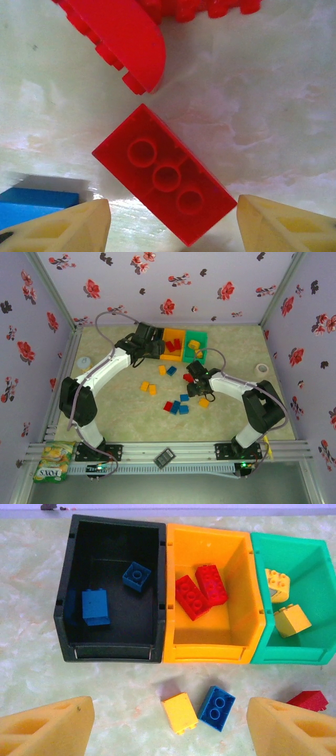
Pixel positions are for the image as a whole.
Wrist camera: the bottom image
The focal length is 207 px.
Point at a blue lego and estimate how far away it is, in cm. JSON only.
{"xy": [216, 707], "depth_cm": 27.1}
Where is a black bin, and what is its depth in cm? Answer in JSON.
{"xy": [69, 582], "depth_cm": 23.3}
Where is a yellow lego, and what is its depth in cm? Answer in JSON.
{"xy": [179, 713], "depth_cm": 24.9}
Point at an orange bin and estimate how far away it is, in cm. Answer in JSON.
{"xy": [242, 598], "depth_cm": 28.7}
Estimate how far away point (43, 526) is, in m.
0.339
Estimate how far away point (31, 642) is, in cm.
28.0
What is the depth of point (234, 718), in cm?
28.6
